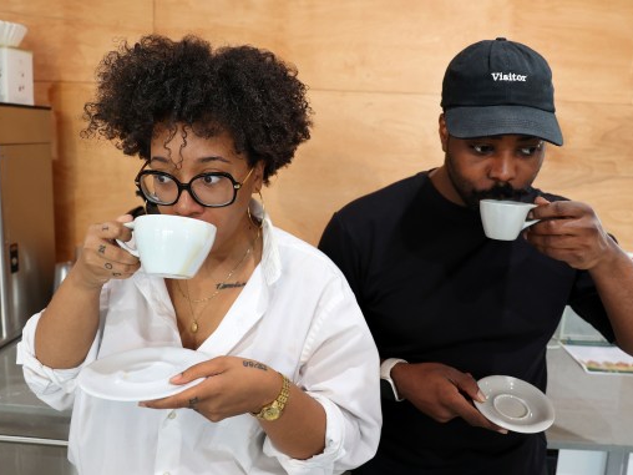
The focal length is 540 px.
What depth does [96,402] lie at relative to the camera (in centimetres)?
101

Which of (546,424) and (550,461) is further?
(550,461)

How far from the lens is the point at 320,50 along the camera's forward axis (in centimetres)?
180

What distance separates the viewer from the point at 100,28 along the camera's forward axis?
1.83 metres

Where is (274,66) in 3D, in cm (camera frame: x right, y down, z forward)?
(-8, -33, 105)

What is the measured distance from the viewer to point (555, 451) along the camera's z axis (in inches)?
56.7

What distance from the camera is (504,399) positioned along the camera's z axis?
114 centimetres

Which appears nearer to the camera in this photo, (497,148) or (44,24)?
(497,148)

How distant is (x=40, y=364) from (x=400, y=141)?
1.29 m

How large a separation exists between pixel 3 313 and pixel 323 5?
1.41 meters

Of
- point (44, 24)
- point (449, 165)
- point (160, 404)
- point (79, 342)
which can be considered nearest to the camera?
point (160, 404)

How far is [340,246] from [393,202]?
0.16 metres

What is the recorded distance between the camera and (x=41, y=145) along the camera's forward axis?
1.78 m

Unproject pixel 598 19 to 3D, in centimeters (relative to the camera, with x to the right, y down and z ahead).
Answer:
(92, -71, 175)

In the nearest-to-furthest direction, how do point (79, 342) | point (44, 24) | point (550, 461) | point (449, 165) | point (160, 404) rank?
1. point (160, 404)
2. point (79, 342)
3. point (449, 165)
4. point (550, 461)
5. point (44, 24)

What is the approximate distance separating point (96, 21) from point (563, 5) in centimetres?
153

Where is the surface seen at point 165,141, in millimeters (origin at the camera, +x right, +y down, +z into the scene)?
(-261, -165, 946)

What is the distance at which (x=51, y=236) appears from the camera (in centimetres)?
187

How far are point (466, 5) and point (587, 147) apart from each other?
627mm

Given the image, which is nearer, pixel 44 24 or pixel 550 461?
pixel 550 461

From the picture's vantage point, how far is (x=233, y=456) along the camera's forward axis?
979 mm

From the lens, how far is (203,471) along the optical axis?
969 mm

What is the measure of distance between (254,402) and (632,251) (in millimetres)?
1643
